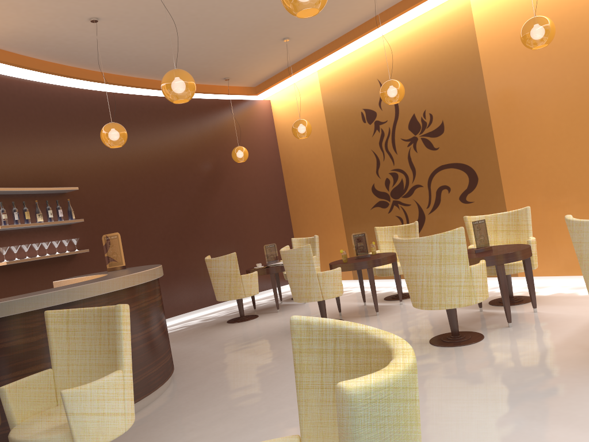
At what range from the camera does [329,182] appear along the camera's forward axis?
9219 mm

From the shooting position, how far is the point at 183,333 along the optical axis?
7259mm

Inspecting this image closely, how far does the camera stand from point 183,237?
8.69 meters

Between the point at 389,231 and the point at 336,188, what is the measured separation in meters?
1.86

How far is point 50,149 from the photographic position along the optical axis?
7033 millimetres

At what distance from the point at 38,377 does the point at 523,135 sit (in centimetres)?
579

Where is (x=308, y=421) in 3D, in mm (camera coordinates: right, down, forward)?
(38, 570, 1450)

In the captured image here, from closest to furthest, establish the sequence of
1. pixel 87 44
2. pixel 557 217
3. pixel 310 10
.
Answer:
pixel 310 10
pixel 557 217
pixel 87 44

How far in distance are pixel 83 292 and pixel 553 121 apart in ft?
17.6

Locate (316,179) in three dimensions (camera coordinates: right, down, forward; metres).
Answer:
(0.40, -0.78, 9.50)

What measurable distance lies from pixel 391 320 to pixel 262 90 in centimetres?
559

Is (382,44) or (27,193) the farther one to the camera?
(382,44)

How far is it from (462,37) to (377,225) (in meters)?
3.15

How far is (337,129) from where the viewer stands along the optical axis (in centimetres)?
886

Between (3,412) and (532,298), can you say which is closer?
(3,412)

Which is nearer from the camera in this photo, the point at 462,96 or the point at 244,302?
the point at 462,96

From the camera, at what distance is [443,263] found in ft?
13.9

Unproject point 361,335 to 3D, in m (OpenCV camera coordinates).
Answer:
(0.17, 0.30, 1.32)

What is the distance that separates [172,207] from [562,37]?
611cm

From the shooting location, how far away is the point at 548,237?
622 centimetres

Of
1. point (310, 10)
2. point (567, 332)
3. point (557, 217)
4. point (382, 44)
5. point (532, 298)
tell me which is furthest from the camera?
point (382, 44)

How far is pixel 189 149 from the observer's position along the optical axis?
354 inches

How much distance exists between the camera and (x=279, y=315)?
7363mm
